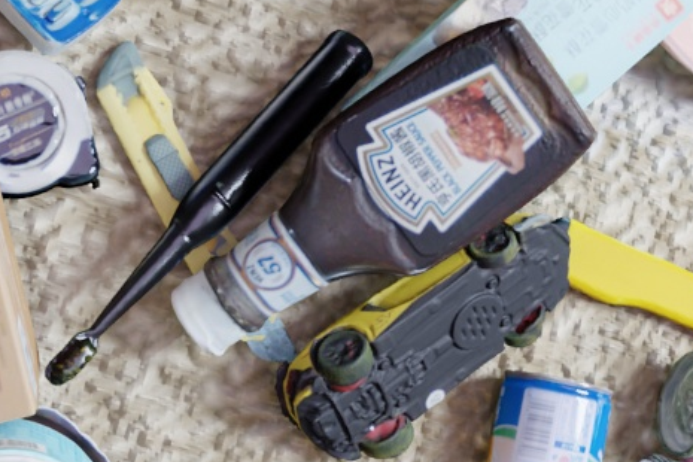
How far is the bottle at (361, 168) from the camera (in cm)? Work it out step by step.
Endpoints: (180, 325), (559, 74)
Actual span ≈ 19.9 cm
Span in the image = √((559 - 180)² + (325 - 74)²) = 455 px
Focal length ≈ 1370 px
Distance = focal length · actual span / span in the image = 1370 · 19.9 / 455 = 59.9 cm
